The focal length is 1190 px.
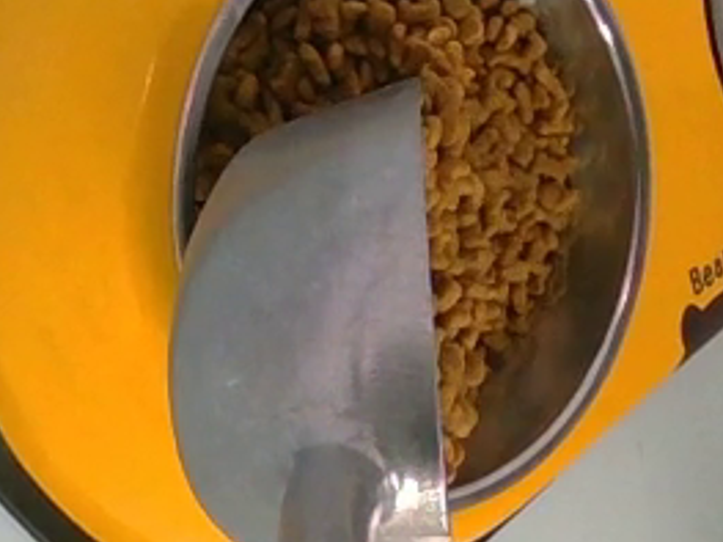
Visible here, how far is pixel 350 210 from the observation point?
0.166 metres

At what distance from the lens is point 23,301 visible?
237mm

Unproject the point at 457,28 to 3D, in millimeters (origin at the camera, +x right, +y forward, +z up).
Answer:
(23, 283, 55)

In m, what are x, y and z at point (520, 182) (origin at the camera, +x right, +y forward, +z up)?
(0.040, 0.299, 0.021)

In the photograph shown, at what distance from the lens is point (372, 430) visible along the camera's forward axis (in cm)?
15.6

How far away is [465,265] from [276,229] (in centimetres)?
12.9

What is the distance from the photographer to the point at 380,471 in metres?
0.154

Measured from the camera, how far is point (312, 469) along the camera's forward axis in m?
0.152

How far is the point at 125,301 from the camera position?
0.754ft

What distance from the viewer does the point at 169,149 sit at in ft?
0.744

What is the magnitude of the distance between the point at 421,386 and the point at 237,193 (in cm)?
4.3

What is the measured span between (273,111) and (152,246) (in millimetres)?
45

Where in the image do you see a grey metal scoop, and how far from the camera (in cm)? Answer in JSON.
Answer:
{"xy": [314, 304], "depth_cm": 16.2}

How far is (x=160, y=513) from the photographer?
260 mm

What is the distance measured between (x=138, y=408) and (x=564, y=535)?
0.184 m

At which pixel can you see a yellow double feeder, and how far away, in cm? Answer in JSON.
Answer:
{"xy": [34, 262], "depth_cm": 23.4}
